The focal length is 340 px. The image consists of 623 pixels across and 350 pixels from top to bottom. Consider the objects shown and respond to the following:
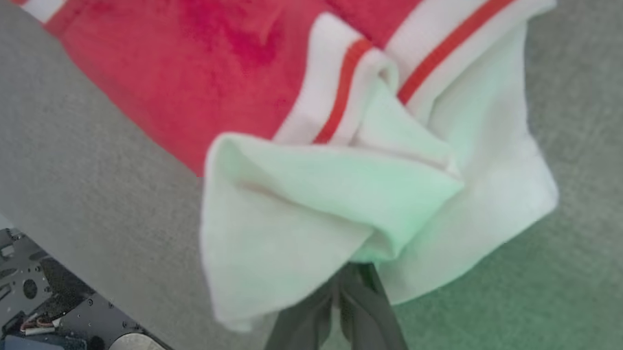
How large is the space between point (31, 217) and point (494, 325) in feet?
0.653

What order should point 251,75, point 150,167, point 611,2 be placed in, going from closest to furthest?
point 611,2, point 251,75, point 150,167

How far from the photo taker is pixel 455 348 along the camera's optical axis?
9.8 cm

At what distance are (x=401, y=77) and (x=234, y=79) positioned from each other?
0.053 meters

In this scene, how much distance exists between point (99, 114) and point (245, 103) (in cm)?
7.1

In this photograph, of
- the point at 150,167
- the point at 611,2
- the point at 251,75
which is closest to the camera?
the point at 611,2

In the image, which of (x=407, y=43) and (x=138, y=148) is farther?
(x=138, y=148)

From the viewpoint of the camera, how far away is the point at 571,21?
0.079m

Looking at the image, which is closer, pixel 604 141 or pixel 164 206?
pixel 604 141

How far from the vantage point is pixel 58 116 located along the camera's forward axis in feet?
0.479

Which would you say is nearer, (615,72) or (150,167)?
(615,72)

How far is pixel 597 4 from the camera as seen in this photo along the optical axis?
0.077 m

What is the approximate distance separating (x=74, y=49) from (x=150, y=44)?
0.116 ft

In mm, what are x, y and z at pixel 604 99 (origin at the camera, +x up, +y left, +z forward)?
(18, -70, 77)

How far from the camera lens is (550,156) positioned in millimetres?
83

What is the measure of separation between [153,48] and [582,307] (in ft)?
0.500

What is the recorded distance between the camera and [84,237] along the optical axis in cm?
15.1

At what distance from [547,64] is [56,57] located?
175mm

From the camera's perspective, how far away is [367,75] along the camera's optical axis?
86mm

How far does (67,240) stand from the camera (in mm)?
156

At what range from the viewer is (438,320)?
9.9 centimetres

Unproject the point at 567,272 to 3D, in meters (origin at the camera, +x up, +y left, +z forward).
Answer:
(-0.026, -0.067, 0.085)

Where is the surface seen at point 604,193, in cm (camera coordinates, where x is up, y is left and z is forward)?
(-0.4, -7.2, 7.9)
